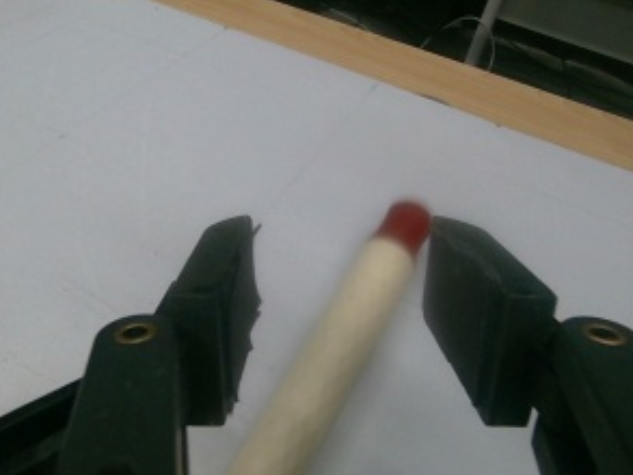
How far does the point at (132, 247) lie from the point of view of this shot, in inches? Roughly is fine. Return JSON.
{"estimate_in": 8}
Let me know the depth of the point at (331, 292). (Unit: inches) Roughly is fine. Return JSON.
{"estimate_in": 8}
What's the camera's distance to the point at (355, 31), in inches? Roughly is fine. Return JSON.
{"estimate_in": 15}
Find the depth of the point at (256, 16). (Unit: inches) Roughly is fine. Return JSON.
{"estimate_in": 15}
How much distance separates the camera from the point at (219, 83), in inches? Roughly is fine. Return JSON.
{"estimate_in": 11}
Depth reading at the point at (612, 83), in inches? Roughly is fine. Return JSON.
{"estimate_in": 62}
